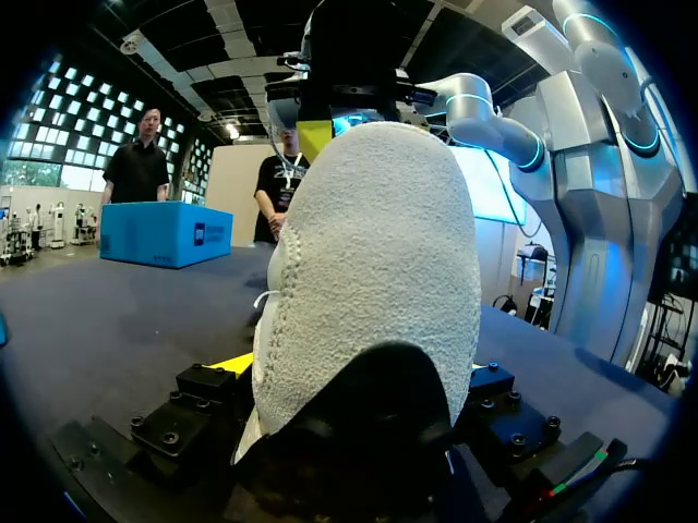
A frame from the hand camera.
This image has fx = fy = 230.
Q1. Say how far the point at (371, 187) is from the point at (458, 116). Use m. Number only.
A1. 0.520

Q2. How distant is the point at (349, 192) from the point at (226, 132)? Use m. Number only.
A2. 6.786

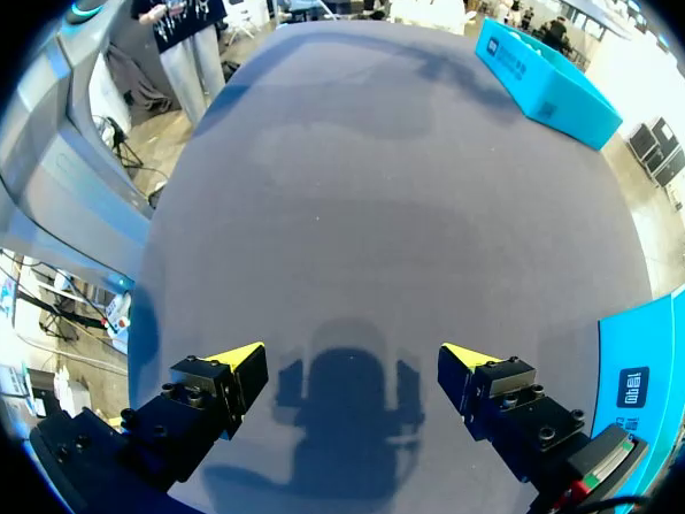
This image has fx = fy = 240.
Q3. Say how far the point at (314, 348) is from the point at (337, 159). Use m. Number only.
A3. 0.218

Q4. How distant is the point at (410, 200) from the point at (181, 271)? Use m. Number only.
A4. 0.278

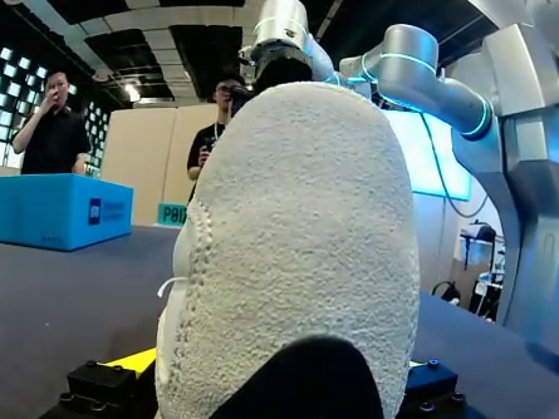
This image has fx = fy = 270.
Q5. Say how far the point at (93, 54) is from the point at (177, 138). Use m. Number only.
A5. 4.413

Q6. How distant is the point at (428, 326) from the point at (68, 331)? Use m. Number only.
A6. 0.346

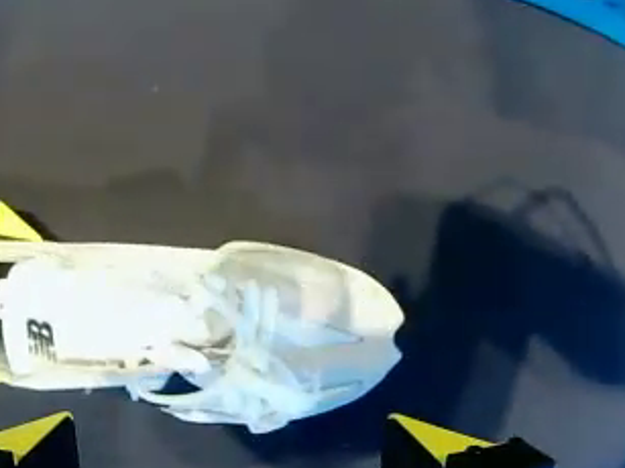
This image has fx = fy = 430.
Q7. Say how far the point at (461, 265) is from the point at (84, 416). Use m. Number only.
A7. 0.287

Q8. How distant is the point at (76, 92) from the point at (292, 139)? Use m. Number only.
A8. 0.162

